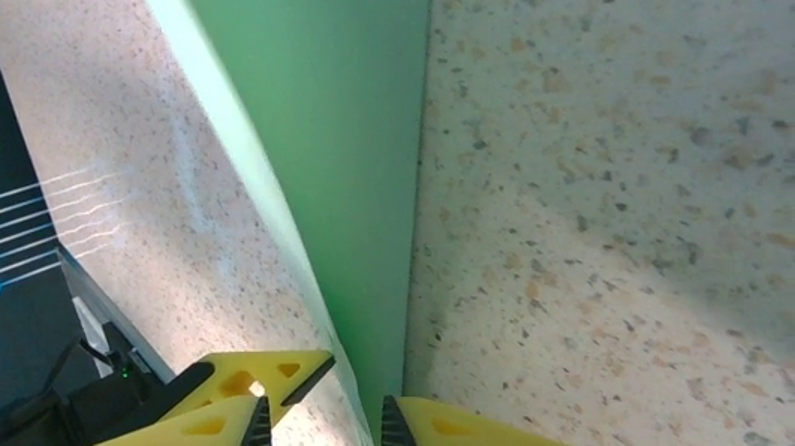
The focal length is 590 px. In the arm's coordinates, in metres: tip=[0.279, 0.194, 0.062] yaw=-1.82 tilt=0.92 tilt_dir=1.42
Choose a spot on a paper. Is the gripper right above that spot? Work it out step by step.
Paper: at (331, 111)
Spot straight below the gripper: (541, 284)
Offset right in the picture: about -0.060 m
Offset up in the picture: about 0.022 m
Picture right, in the arm's axes = (cos(yaw), sin(yaw)) = (cos(-1.82), sin(-1.82)) = (-0.247, -0.969)
Picture up, in the arm's axes = (-sin(yaw), cos(yaw)) = (0.969, -0.247)
Move = offset right * picture right + offset up * picture up = -0.060 * (-0.247, -0.969) + 0.022 * (0.969, -0.247) = (0.036, 0.053) m
Goal = tip + move = (0.279, 0.194) + (0.036, 0.053) = (0.315, 0.247) m
Distance to move = sqrt(0.036^2 + 0.053^2) = 0.064 m
Lined up (within 0.02 m)? 0.064 >= 0.02, so no
